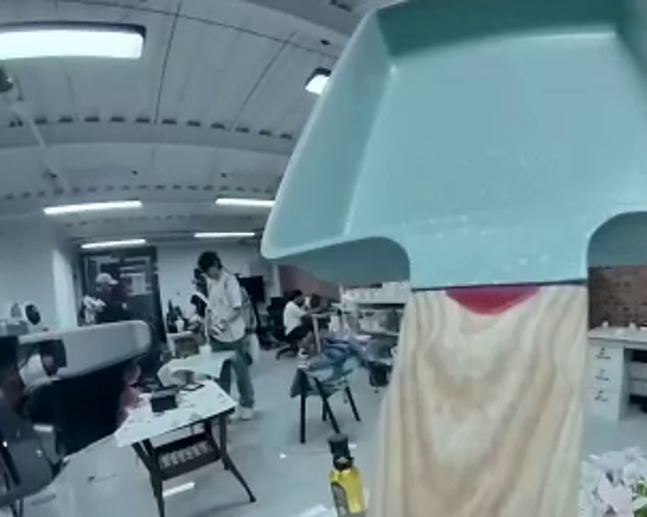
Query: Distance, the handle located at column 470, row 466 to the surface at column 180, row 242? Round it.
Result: 7.8 meters
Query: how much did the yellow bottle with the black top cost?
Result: can't tell from the photo
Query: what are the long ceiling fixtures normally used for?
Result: they're used to light up the room.
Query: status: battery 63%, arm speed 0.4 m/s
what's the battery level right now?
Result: 63%
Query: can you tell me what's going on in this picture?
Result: a pale teal pan-like object with a wood-grain handle is held up close to the camera in a busy workspace, with people, tables and chairs behind it.
